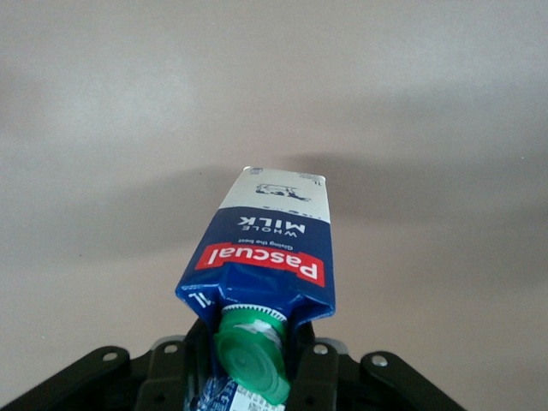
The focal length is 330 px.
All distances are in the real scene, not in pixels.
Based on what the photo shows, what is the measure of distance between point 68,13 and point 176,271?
1.083 ft

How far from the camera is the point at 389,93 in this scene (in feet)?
1.294

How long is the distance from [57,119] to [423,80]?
440 mm

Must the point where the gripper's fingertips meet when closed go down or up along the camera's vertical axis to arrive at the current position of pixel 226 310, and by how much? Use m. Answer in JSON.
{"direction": "up", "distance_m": 0.022}

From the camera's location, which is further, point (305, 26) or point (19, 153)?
point (19, 153)

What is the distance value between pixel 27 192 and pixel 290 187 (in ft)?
1.242

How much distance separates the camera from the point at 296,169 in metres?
0.420

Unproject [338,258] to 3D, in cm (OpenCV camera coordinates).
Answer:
(8.6, 6.8, 45.9)

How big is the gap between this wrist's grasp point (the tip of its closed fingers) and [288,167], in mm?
281

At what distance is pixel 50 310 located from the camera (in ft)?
1.569

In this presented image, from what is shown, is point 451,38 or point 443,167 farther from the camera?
point 443,167

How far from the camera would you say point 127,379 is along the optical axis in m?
0.106

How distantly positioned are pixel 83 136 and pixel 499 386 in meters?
0.721

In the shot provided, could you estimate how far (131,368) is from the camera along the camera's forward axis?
0.111 m

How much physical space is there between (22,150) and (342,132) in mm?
395

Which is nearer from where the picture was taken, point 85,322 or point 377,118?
point 377,118

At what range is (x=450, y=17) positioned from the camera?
0.370 m

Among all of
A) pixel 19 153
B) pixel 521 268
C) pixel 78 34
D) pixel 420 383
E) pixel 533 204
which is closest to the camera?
pixel 420 383

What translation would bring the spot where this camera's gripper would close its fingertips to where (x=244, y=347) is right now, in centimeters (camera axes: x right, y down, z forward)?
(-0.2, -1.1, -4.2)

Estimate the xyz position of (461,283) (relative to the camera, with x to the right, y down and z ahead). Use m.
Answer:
(0.267, 0.108, 0.475)

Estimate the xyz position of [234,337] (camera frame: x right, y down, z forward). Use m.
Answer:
(-0.016, 0.048, 0.123)

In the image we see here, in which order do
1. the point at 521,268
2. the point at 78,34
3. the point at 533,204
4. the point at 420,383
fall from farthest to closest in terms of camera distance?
the point at 521,268
the point at 533,204
the point at 78,34
the point at 420,383

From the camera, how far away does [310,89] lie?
0.391 meters

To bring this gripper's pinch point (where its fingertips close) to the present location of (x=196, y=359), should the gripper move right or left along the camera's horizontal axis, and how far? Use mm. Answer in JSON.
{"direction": "left", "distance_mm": 20}

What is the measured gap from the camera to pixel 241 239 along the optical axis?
160 millimetres

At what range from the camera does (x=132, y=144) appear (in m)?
0.407

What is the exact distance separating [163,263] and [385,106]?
35.4 cm
